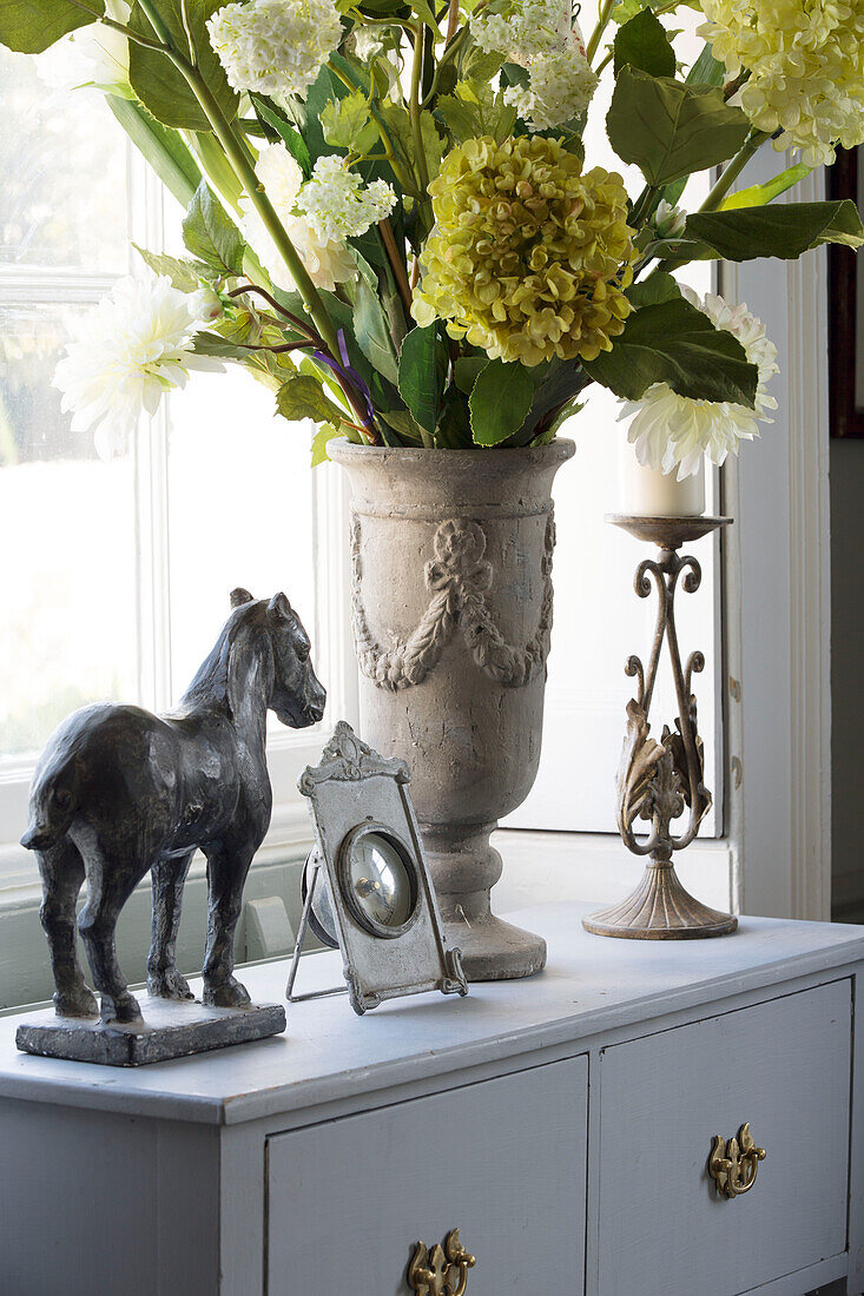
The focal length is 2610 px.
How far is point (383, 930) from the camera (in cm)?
175.6
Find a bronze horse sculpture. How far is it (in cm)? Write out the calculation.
Location: (166, 807)
Edge pixels: (61, 1013), (279, 594)
Apparent size = sqrt((279 - 61)**2 + (1013 - 594)**2) = 472 px
Physical size ~ 29.8 cm
Depth = focal length * physical size / apparent size = 2610 * 29.8 / 472 = 164.8 cm
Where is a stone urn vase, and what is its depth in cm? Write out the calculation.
Location: (456, 655)
Edge pixels: (441, 453), (480, 977)
Apparent size = sqrt((480 - 441)**2 + (977 - 453)**2) = 525 px
Physical size ~ 37.0 cm
Depth = focal length * physical size / apparent size = 2610 * 37.0 / 525 = 183.9 cm
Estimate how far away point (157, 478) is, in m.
2.183
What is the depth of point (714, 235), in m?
1.755
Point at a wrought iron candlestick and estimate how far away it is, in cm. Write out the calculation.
Location: (668, 760)
Edge pixels: (657, 938), (668, 518)
Apparent size = sqrt((668 - 657)**2 + (938 - 518)**2) = 420 px
Physical size ~ 33.2 cm
Depth = focal length * physical size / apparent size = 2610 * 33.2 / 420 = 206.3 cm
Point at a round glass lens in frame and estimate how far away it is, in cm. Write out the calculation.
Location: (381, 880)
Edge pixels: (363, 833), (396, 927)
Apparent size = sqrt((396 - 363)**2 + (927 - 833)**2) = 100 px
Physical size ~ 6.7 cm
Depth = focal length * physical size / apparent size = 2610 * 6.7 / 100 = 174.9 cm
